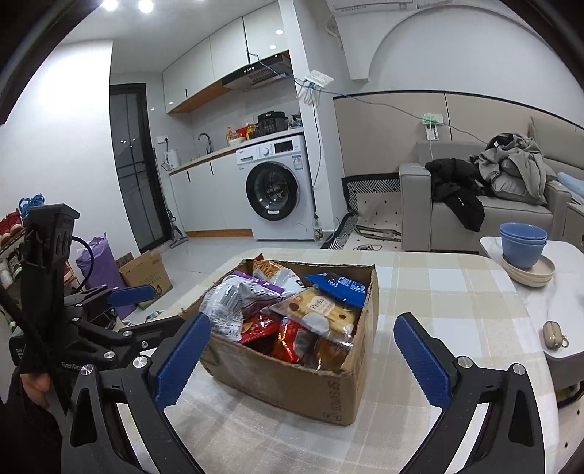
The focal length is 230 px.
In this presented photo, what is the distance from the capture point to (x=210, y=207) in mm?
2974

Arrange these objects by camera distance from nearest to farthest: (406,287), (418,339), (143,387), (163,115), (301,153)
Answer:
(143,387), (418,339), (406,287), (301,153), (163,115)

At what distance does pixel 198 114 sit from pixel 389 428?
4.47 m

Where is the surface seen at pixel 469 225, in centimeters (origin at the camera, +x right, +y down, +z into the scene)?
(117.4, -19.1, 124.9)

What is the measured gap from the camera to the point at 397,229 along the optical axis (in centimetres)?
223.9

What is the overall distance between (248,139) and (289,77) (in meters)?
1.04

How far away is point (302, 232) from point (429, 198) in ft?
4.38

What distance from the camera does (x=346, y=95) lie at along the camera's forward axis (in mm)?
2419

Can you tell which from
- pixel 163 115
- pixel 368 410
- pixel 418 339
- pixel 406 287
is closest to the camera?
pixel 418 339

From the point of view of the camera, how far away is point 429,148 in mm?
2131

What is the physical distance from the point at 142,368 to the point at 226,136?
12.432ft

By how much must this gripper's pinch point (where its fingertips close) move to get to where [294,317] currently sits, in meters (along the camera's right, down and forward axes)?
(-0.009, 0.021, 0.066)

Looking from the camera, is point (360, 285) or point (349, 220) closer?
point (360, 285)

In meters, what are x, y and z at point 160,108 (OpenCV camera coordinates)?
(-2.398, -2.424, 2.594)

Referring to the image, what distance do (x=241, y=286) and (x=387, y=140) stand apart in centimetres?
291.9

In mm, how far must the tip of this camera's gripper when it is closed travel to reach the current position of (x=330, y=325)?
73

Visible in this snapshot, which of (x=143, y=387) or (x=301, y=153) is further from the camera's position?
(x=301, y=153)

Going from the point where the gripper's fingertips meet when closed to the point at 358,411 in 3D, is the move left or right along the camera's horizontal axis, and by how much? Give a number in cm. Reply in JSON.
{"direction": "right", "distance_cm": 6.5}

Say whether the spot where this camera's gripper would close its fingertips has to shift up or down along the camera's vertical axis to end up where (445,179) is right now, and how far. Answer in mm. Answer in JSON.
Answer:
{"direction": "up", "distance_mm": 599}

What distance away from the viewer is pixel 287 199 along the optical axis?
7.153ft

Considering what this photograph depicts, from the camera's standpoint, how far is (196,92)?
94.56 inches

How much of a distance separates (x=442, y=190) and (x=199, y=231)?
3.31m

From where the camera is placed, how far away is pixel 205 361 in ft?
0.84

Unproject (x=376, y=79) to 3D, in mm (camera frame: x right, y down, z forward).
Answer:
(969, -2296, 2184)

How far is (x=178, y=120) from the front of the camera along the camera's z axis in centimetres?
302.0

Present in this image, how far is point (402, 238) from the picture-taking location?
1.61 m
